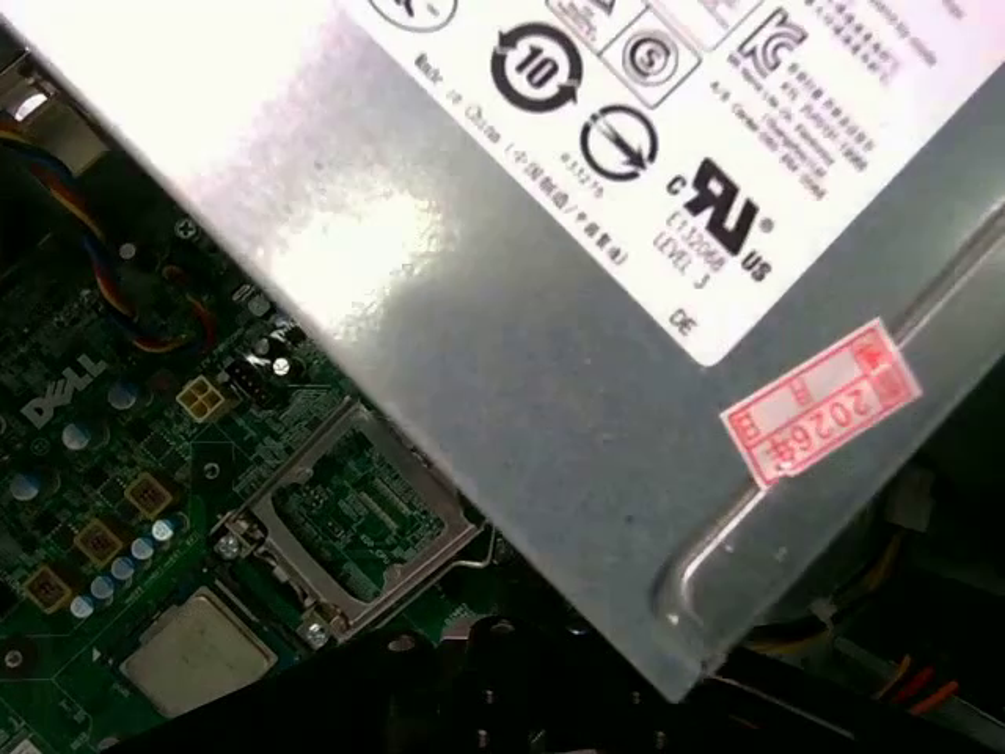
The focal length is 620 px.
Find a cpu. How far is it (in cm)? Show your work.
Pixel: (197, 649)
Edges: (143, 693), (247, 621)
Apparent span = sqrt((247 - 143)^2 + (693 - 621)^2) = 126 px
Real span: about 3.5 cm
Depth = focal length * real span / apparent span = 620 * 3.5 / 126 = 17.2 cm
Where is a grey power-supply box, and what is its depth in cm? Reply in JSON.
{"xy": [599, 313], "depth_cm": 4.6}
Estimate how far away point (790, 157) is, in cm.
4.7
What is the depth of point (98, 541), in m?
0.17
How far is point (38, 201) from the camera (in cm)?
15.0
